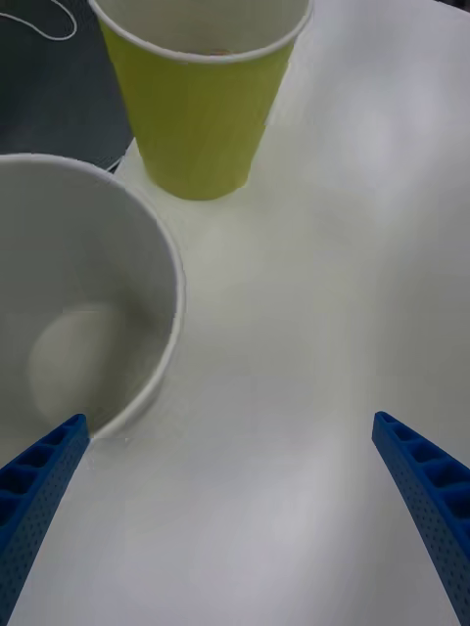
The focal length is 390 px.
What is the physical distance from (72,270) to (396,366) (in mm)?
403

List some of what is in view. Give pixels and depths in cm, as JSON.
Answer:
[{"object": "gray bin", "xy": [92, 303], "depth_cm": 45.0}]

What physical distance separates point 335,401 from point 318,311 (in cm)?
11.8

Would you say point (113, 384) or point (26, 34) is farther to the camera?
point (26, 34)

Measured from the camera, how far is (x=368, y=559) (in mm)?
418

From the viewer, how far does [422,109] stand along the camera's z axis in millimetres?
657

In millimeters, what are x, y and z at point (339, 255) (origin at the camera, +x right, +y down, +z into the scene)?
(149, -84, 542)

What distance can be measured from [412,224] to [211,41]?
1.233 feet

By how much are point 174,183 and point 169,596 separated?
18.91 inches

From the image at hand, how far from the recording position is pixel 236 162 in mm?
489

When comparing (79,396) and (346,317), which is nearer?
(79,396)

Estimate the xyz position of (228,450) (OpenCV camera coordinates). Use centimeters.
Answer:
(-0.6, 15.6, 44.1)

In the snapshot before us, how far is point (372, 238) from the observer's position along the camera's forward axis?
0.557 meters

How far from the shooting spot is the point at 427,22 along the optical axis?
0.736 metres

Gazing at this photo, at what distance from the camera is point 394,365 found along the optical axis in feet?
1.625

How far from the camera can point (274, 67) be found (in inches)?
14.01

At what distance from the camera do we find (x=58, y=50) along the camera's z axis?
1698 mm

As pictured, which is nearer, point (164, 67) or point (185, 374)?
point (164, 67)
